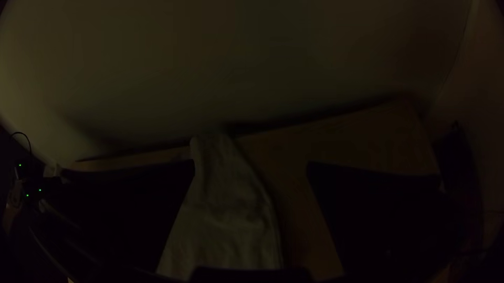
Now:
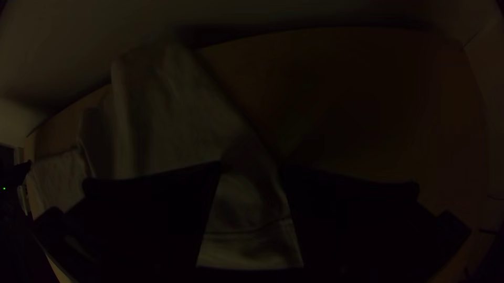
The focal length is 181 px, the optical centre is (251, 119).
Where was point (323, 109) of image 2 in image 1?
[285, 164]
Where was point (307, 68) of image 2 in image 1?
[280, 148]
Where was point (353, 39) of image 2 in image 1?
[305, 131]
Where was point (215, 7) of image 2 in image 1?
[244, 118]
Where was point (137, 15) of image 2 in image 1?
[207, 118]
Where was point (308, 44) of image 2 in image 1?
[282, 137]
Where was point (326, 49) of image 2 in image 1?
[290, 138]
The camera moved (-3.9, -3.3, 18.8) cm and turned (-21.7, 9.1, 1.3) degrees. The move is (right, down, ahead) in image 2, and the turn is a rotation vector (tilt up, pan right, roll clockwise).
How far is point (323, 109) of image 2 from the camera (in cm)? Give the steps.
Match in image 1: (285, 164)
Lens distortion: too large to triangulate
Estimated depth ≈ 11.2 cm
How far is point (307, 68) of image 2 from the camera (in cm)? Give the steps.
Match in image 1: (280, 148)
Lens distortion: small
With the camera's turn undone = (280, 148) rotated by (21.7, -9.1, -1.3) degrees = (251, 78)
Disparity in x = 251 - 307 = -56 px
Pixels from centre = 251 - 251 = 0 px
Depth = (focal length * move right - pixels from centre * move ahead) / disparity = (181 * (-3.9) - 0 * 18.8) / (-56) = (-705.9 - 0) / (-56) = -705.9 / (-56) = 12.6 cm
